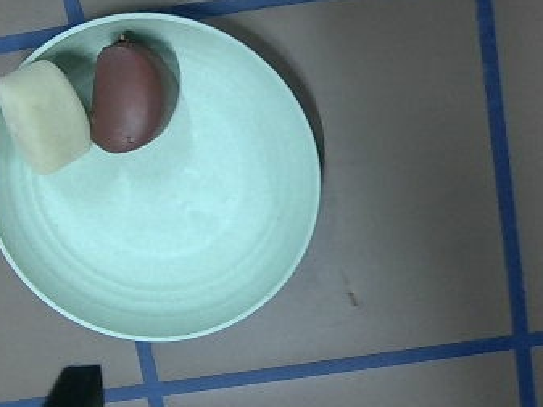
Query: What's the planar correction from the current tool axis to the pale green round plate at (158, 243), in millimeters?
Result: 84 mm to the left and 60 mm down
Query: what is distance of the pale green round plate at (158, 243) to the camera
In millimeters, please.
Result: 472 mm
